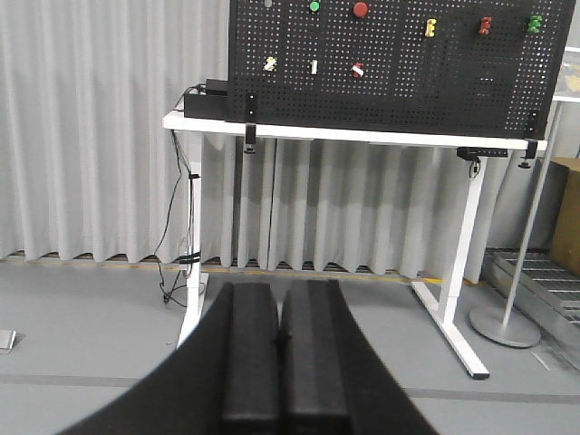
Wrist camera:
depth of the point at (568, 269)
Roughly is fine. 2.06 m
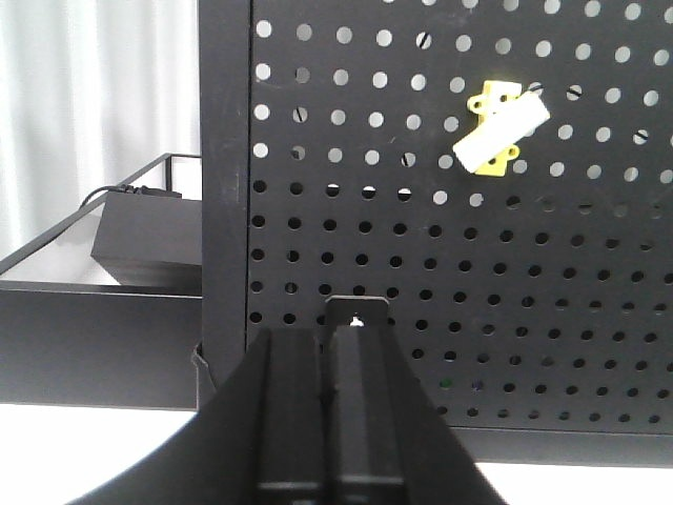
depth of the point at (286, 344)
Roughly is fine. 0.10 m
